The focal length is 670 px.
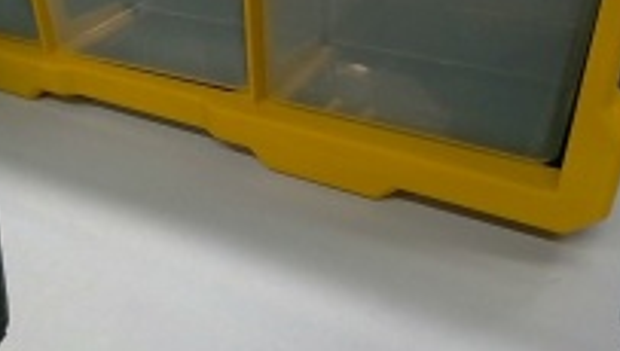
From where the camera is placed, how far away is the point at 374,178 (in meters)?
0.251

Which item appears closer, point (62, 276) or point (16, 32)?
point (62, 276)

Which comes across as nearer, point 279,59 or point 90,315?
point 90,315

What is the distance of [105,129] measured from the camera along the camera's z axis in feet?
0.998

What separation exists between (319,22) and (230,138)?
0.064 m

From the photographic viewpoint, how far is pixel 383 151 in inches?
9.60

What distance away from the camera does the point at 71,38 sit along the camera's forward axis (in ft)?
1.019

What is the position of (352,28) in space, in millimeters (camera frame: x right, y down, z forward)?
(15, -53, 240)

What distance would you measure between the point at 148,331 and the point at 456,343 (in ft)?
0.305

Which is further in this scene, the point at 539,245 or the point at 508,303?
the point at 539,245

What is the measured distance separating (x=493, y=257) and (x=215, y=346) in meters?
0.099

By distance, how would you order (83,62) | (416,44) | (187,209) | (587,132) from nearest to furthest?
(587,132), (416,44), (187,209), (83,62)

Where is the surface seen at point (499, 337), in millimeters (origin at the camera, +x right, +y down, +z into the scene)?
(55, 48, 202)

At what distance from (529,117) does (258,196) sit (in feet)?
0.338

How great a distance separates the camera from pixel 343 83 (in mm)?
254

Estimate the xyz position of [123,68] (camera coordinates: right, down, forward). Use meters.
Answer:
(-0.087, -0.050, 0.302)

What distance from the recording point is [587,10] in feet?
0.652

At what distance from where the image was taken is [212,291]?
21.7cm

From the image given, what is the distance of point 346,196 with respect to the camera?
260 mm

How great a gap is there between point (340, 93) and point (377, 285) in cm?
7.7

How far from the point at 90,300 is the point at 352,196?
4.14 inches

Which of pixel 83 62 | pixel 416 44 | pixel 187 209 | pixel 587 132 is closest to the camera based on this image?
pixel 587 132

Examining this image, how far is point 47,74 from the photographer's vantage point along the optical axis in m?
0.314
